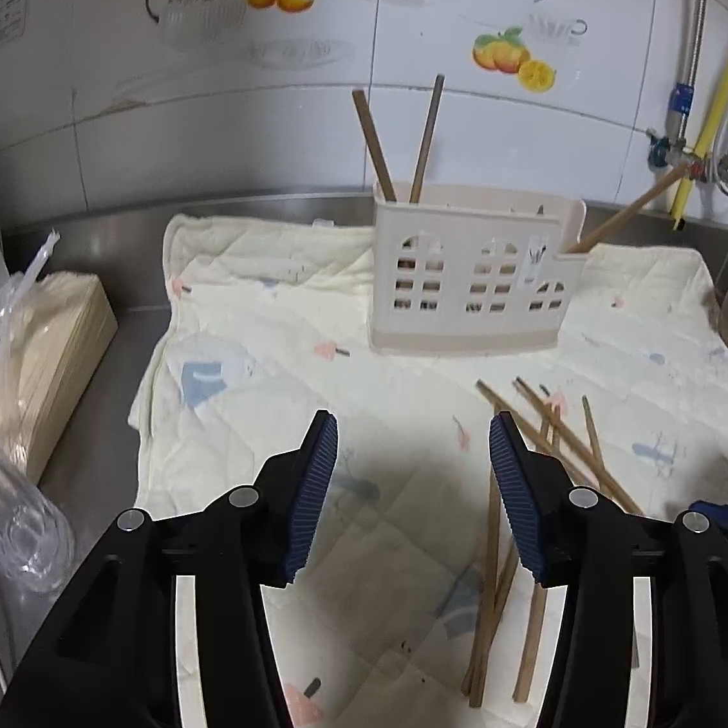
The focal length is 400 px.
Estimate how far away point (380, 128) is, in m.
0.367
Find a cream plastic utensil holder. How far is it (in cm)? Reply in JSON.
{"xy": [472, 272], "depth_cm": 31.8}
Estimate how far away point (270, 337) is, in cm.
35.2
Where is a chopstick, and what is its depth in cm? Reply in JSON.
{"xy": [371, 138], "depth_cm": 23.4}
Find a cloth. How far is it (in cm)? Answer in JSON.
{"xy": [264, 342], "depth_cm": 34.6}
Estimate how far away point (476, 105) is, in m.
0.369
